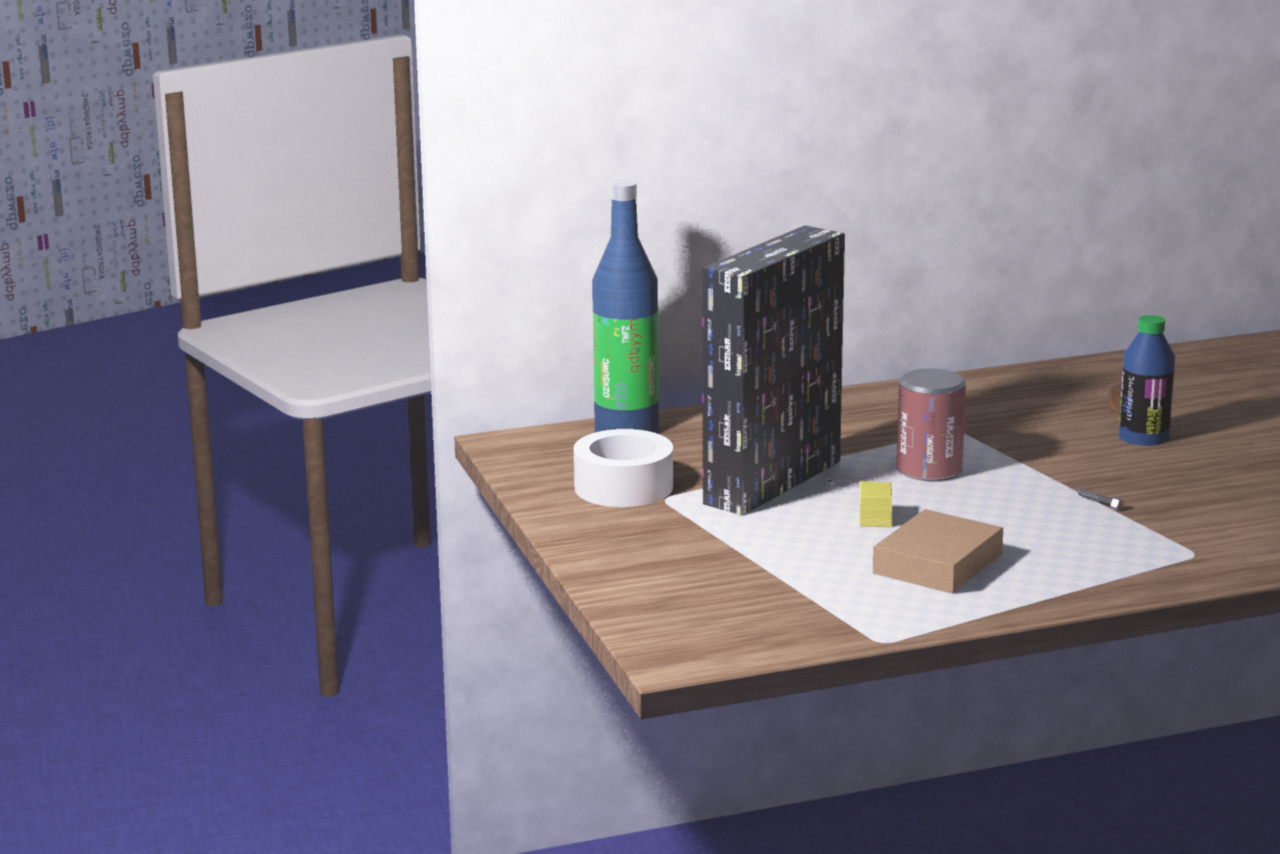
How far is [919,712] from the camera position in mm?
3277

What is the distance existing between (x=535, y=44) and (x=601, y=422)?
1.448 feet

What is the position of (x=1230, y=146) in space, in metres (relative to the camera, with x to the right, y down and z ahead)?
(0.754, -0.358, 3.128)

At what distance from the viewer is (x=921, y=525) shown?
8.316ft

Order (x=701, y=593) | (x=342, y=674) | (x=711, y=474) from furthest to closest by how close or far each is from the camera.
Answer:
1. (x=342, y=674)
2. (x=711, y=474)
3. (x=701, y=593)

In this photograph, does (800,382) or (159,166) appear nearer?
(800,382)

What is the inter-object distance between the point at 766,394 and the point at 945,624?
36.7 cm

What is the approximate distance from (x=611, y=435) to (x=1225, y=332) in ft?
3.11

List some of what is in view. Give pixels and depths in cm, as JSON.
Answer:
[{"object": "bolt", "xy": [1103, 499], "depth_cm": 265.4}]

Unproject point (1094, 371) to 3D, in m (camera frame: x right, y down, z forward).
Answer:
(0.567, -0.069, 3.054)

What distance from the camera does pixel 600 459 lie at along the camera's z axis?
8.759 feet

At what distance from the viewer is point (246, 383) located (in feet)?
11.49

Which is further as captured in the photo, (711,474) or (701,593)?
(711,474)

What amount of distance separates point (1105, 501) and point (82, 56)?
2963 millimetres

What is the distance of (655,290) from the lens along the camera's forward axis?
2.80 metres

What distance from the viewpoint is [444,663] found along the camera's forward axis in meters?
3.04

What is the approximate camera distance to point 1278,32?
3092mm

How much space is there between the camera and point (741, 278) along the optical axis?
8.348ft
